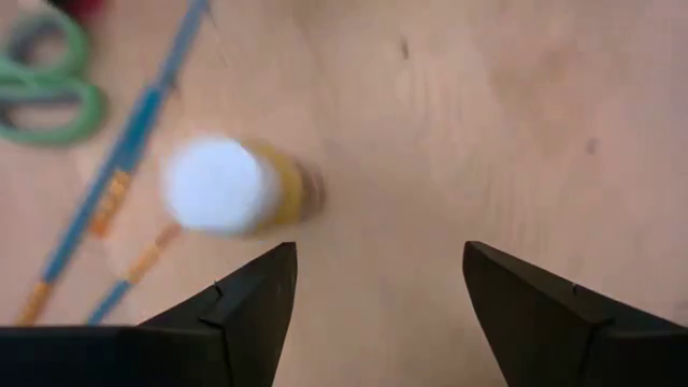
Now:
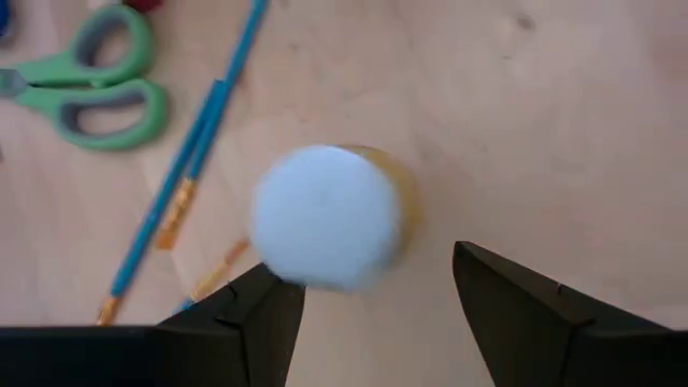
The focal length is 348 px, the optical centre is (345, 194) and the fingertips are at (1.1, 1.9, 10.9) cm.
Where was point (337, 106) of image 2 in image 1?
[258, 111]
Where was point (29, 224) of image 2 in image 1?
out of view
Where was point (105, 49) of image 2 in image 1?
[39, 50]
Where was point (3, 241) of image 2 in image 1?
out of view
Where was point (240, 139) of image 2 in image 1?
[172, 138]
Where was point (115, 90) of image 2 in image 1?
[50, 89]
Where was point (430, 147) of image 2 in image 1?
[333, 148]
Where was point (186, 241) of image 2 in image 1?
[120, 228]
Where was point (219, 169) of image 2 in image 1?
[154, 164]
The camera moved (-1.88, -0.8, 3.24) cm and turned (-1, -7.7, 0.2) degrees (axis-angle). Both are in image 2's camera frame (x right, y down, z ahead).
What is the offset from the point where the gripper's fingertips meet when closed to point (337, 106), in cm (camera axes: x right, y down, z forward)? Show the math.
Same point in image 1: (258, 111)
Lens distortion: small
Without the rotation = (258, 111) rotated by (1, 7.7, -0.2) degrees = (306, 107)
Disparity in x = 306 - 337 = -31 px
Pixels from centre = 306 - 345 = -39 px
Depth = (focal length * move right - pixels from centre * move ahead) / disparity = (348 * (-1.88) - (-39) * 3.24) / (-31) = (-654.24 - (-126.36)) / (-31) = -527.88 / (-31) = 17.0 cm
Right of the camera = (x - centre x) * depth / focal length = (337 - 345) * 17.0 / 348 = -0.4 cm
Down from the camera = (y - centre y) * depth / focal length = (106 - 194) * 17.0 / 348 = -4.3 cm
Offset = (right, down, depth) - fingertips = (-0.4, -4.3, 17.0) - (1.1, 1.9, 10.9) = (-1.5, -6.2, 6.1) cm
Would closing now pinch that exact spot? no
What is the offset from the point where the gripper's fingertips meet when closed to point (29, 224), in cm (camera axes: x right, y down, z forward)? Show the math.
Same point in image 1: out of view, so can't triangulate
Depth ≈ 21.2 cm
Right of the camera ≈ -19.5 cm
Down from the camera ≈ 1.8 cm
Offset = (right, down, depth) - fingertips = (-19.5, 1.8, 21.2) - (1.1, 1.9, 10.9) = (-20.6, -0.1, 10.3) cm
Would closing now pinch that exact spot? no
